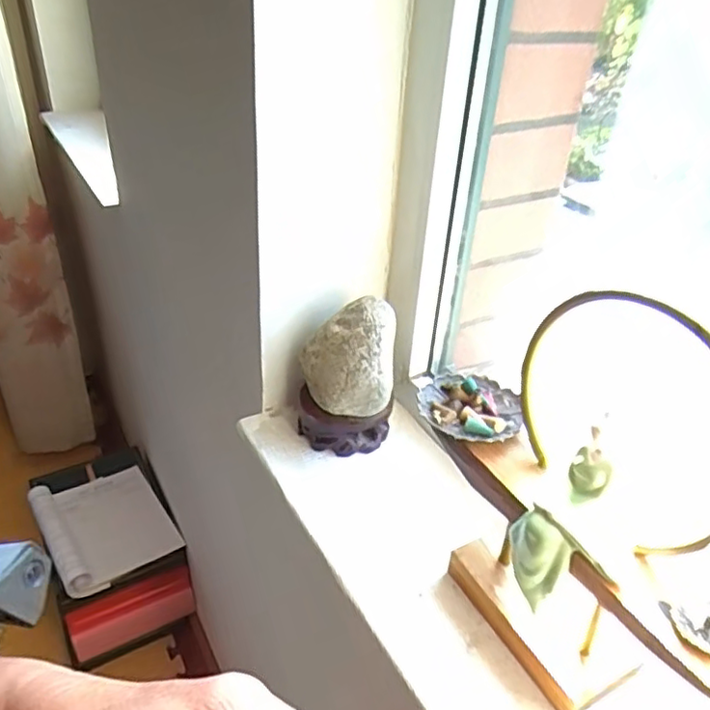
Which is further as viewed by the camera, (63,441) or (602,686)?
(63,441)

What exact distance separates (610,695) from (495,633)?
0.081 metres

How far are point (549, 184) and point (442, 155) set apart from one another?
0.589 ft

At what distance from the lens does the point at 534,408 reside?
439 mm

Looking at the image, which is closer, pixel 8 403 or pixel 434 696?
pixel 434 696

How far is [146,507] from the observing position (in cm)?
135.5

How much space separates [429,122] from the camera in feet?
1.767

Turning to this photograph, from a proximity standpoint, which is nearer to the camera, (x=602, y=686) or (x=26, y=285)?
(x=602, y=686)

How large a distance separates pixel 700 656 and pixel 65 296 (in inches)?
57.60

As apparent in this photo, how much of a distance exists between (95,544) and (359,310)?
1038 millimetres

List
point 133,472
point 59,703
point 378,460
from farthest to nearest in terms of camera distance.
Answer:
point 133,472 → point 378,460 → point 59,703

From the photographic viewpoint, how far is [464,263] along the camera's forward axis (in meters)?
0.594

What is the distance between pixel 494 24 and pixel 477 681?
0.480 metres

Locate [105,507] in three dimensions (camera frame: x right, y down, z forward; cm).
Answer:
(-52.4, 32.1, 134.5)

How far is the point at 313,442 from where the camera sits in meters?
0.617

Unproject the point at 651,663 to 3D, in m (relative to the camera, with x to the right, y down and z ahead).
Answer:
(0.199, 0.206, 0.429)

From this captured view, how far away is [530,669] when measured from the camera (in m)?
0.432

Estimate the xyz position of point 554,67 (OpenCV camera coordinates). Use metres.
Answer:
(0.181, -0.261, 0.581)

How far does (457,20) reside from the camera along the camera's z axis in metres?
0.485

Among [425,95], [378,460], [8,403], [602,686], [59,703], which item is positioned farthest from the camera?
[8,403]

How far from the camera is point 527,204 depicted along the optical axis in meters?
0.663

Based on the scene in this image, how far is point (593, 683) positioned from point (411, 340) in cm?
33.0

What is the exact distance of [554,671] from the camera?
423 millimetres
